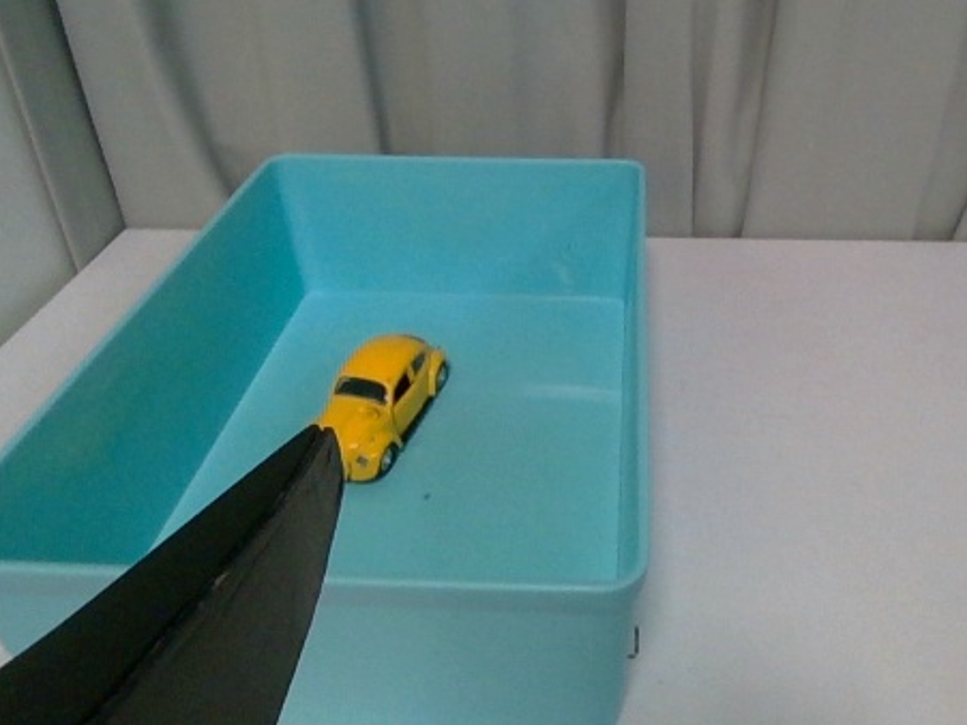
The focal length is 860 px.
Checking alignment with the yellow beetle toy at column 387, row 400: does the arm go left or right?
left
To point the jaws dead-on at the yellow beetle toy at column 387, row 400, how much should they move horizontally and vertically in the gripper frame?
11.3cm to the left / 21.0cm down
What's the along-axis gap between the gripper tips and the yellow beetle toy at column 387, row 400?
25.9cm
